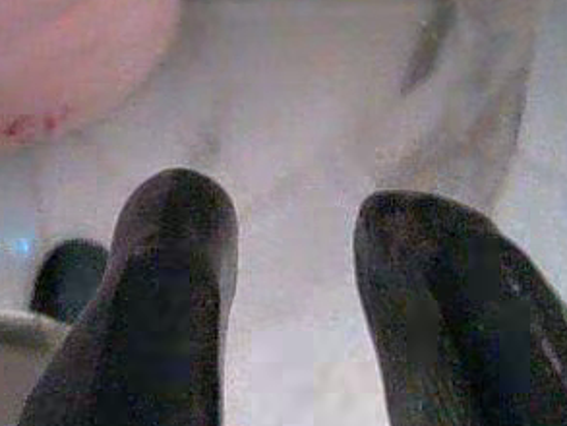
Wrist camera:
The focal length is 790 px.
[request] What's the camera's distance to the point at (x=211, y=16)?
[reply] Approximately 0.615 m.
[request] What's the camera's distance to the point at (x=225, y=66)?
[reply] Approximately 0.620 m.
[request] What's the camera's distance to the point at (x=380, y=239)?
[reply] Approximately 0.097 m.
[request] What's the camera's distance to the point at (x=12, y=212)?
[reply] Approximately 0.583 m.
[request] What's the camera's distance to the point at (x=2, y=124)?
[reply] Approximately 0.476 m.
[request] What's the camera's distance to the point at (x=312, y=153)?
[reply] Approximately 0.642 m.
